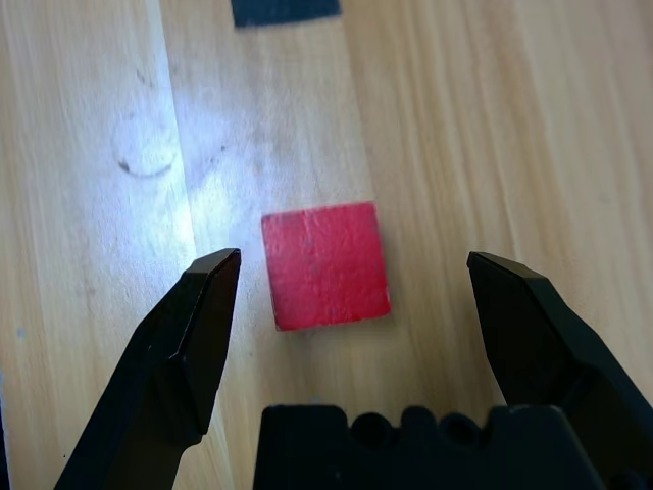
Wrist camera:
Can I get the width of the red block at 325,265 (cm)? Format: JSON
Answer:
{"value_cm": 4}
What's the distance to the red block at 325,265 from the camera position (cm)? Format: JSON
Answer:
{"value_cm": 14}
